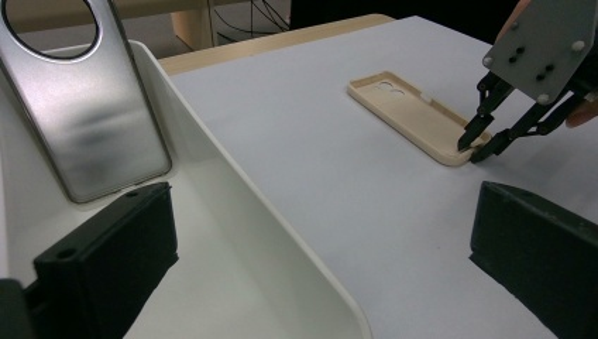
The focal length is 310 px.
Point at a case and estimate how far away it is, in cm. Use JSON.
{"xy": [413, 113], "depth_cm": 37.1}
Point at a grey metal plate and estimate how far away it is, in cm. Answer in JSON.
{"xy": [92, 119], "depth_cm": 23.3}
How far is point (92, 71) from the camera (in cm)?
22.8
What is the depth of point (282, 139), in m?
0.317
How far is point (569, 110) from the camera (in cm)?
24.4
